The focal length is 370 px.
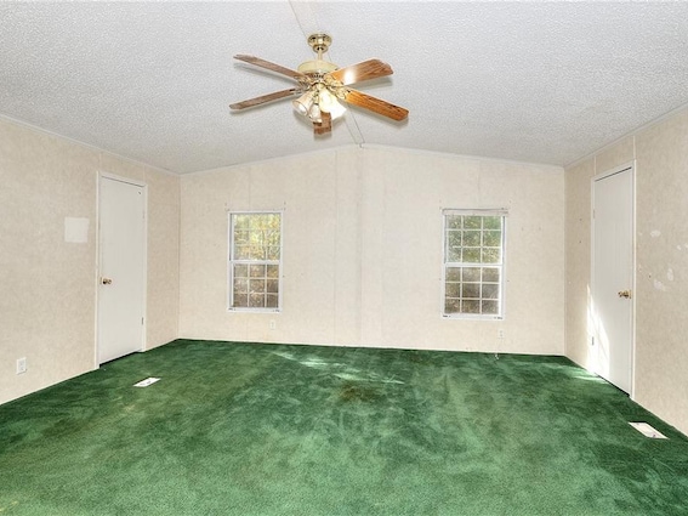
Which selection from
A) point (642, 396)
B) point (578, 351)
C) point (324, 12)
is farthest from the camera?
point (578, 351)

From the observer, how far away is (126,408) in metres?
3.10

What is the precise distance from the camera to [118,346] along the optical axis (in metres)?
4.51

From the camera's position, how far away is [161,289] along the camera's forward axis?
5.21 m

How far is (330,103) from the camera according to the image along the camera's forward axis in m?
2.35

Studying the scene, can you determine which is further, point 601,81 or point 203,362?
point 203,362

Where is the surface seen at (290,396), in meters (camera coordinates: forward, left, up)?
(3.33, 0.48, -1.25)

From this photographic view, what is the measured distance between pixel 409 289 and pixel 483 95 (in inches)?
106

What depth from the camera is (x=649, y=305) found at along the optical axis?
9.75 feet

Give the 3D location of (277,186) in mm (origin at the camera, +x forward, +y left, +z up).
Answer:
(5308, 949, 1031)

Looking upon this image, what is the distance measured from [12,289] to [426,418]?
3.66 meters

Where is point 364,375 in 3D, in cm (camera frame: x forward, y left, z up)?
(387, -23, -125)

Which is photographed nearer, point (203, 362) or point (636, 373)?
point (636, 373)

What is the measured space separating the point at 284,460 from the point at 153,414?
52.3 inches

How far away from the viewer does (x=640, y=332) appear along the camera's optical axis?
10.2ft

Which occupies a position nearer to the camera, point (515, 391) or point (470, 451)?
point (470, 451)

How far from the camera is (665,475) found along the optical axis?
2.09m

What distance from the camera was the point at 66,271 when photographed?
3786 mm

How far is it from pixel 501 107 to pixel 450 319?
2.78 m

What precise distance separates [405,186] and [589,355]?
2997 millimetres

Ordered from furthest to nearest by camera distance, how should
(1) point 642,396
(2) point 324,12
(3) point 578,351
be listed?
1. (3) point 578,351
2. (1) point 642,396
3. (2) point 324,12

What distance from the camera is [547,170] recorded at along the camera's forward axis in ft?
15.4

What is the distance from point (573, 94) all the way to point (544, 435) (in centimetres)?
255
